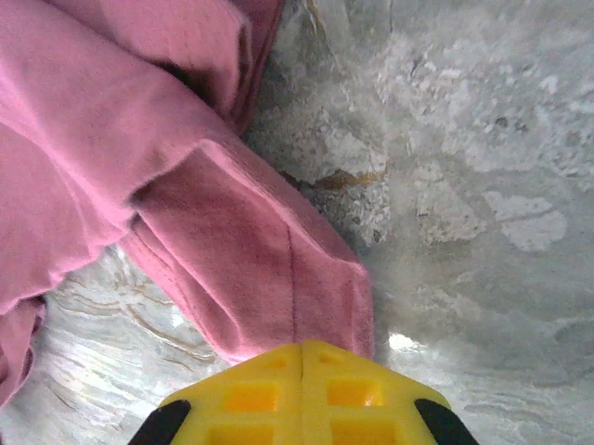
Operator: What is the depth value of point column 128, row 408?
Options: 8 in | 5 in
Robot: 8 in
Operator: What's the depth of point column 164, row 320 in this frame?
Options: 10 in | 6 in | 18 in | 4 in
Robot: 6 in
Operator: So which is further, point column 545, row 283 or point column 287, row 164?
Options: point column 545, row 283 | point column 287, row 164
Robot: point column 287, row 164
